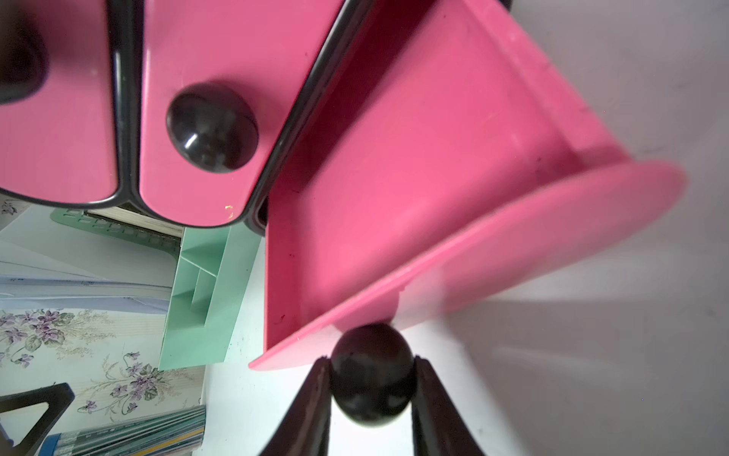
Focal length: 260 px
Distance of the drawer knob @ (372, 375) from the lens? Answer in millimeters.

It's roughly 79 mm from the lens.

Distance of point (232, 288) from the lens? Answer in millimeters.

It's roughly 387 mm from the lens.

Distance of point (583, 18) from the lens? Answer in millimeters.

It's roughly 84 mm from the lens.

